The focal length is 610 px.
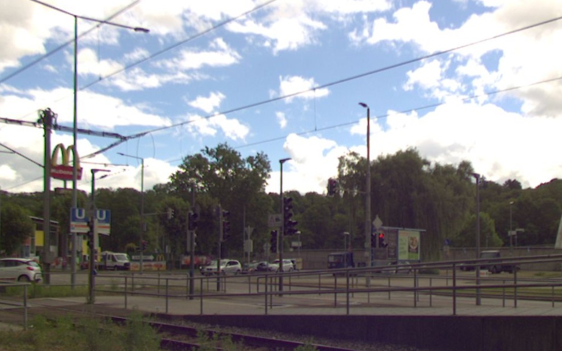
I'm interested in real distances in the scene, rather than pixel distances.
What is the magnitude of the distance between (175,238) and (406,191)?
27.3m

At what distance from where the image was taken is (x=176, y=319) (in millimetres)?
15091

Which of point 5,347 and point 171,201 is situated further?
point 171,201

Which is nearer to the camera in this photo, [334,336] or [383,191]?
[334,336]

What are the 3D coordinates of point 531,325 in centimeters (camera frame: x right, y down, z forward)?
(383, 222, 891)

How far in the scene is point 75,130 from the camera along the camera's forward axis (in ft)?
83.4

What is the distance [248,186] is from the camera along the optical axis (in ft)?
258

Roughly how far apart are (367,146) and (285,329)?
26815 millimetres

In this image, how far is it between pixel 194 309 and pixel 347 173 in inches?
2128

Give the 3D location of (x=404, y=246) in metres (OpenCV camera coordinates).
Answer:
(11.05, 6.09, 53.34)

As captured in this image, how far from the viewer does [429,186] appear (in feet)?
216

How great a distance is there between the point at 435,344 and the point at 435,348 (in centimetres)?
8

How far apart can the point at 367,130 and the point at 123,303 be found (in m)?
21.8

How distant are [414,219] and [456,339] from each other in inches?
2182

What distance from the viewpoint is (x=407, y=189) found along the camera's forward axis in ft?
217

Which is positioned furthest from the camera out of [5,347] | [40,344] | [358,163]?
[358,163]

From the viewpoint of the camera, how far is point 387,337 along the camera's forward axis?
1077 centimetres

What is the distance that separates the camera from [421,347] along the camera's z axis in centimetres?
1021

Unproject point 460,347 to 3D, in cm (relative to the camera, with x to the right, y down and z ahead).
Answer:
(297, 275, 969)

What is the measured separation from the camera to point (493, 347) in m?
9.30

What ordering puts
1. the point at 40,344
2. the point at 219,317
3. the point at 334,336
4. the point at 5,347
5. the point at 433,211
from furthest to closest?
the point at 433,211 → the point at 219,317 → the point at 334,336 → the point at 5,347 → the point at 40,344

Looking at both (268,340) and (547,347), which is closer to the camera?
(547,347)

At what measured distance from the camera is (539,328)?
8.77 meters
